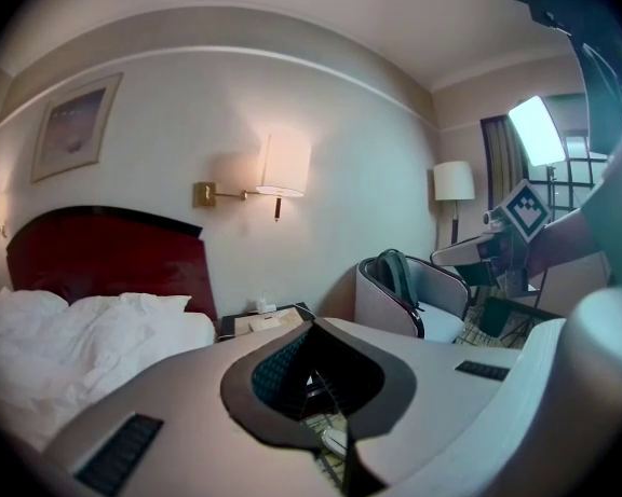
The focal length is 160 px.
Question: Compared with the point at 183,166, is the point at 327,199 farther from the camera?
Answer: Yes.

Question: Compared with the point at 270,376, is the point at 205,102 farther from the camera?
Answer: Yes.

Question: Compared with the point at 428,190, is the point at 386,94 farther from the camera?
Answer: No.

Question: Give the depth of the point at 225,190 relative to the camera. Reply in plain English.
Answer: The point at 225,190 sits 76.4 cm from the camera.

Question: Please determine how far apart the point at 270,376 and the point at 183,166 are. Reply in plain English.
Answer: The real-world distance between the point at 270,376 and the point at 183,166 is approximately 97.7 cm.

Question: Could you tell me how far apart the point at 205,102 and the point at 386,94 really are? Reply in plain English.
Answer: As the crow flies, the point at 205,102 to the point at 386,94 is 154.4 cm.

